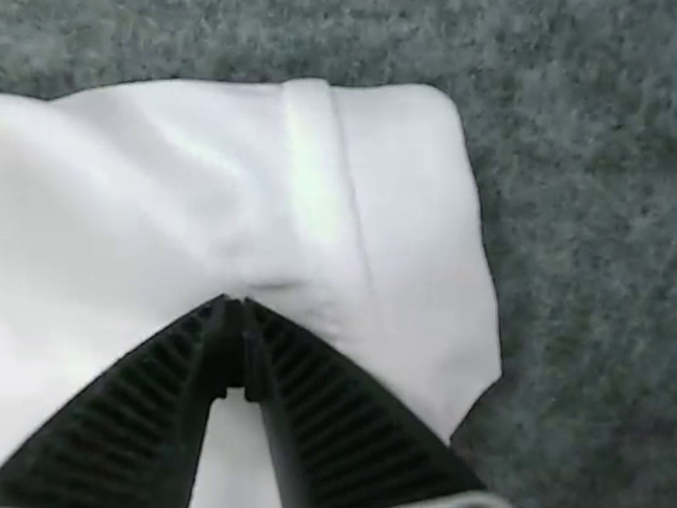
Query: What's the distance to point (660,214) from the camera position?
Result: roughly 12.4 centimeters
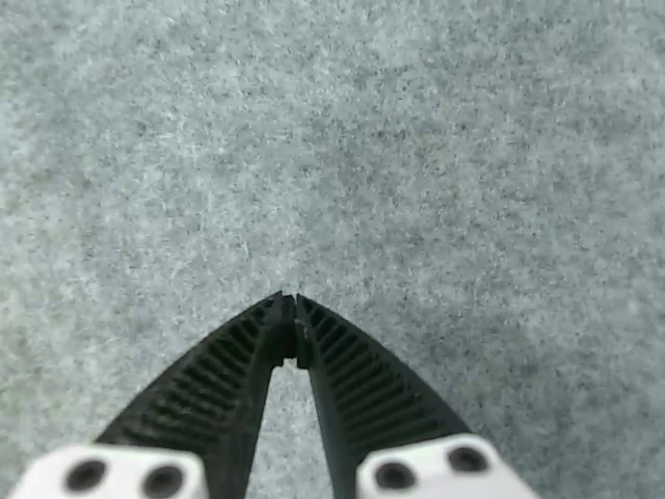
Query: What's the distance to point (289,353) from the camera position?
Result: roughly 12.3 centimeters
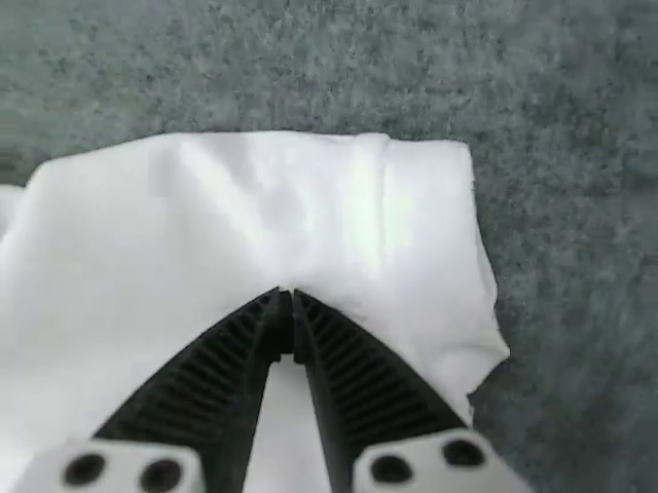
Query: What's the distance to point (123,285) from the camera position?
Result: roughly 12.1 centimeters
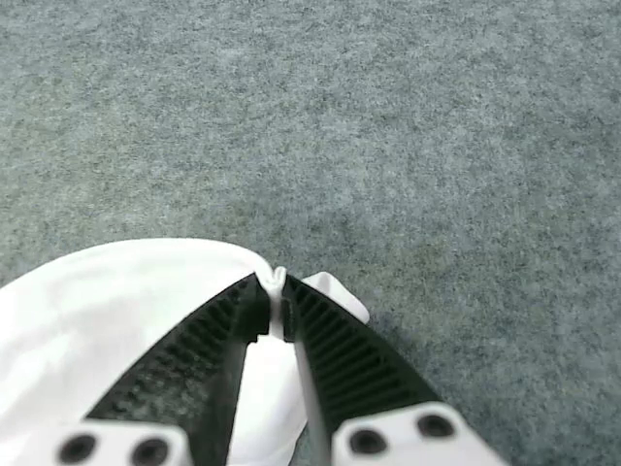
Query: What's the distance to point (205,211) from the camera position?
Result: roughly 19.3 centimeters
